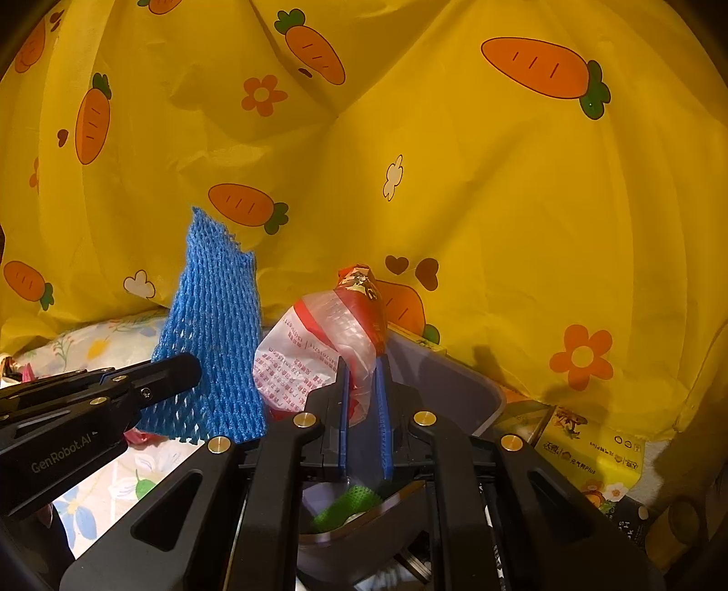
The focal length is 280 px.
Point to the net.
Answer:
[213,331]

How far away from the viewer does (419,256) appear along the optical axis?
1.324ft

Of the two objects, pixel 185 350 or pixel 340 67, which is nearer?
pixel 185 350

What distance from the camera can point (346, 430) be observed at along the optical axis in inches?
3.03

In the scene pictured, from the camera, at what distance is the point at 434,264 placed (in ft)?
1.32

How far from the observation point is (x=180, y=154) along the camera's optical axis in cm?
40.3

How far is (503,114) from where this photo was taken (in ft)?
0.80

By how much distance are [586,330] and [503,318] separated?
0.375 ft

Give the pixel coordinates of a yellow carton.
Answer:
(587,449)

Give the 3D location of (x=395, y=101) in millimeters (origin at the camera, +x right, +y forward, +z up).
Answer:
(52, 358, 305)

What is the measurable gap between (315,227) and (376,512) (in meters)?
0.53

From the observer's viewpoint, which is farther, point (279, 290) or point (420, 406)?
point (279, 290)

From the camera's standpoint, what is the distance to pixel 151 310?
445mm

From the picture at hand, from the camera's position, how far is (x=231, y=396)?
0.437 ft

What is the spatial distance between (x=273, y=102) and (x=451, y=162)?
1.128 feet

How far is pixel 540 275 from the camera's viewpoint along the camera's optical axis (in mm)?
274

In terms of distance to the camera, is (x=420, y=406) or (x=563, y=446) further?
(x=563, y=446)

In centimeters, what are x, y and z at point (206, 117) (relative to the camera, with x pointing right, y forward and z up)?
(-29.6, 39.2, 34.4)

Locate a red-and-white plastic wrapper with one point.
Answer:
(314, 350)

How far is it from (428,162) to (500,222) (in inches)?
5.06
